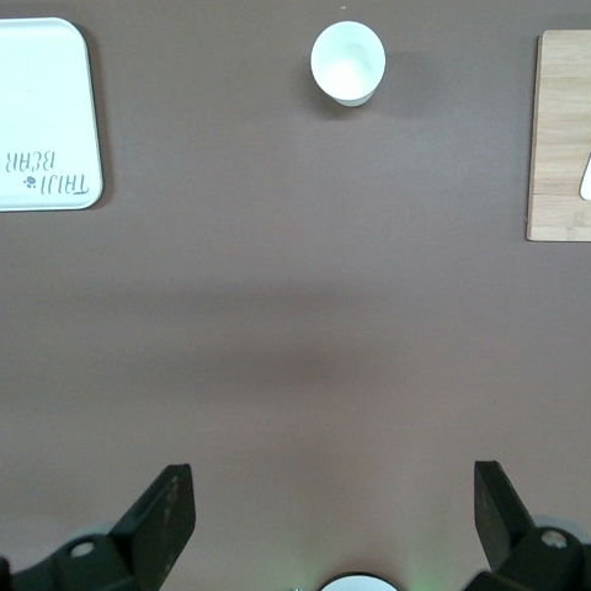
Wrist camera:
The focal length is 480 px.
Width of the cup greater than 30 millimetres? yes
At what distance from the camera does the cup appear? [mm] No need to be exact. 502 millimetres
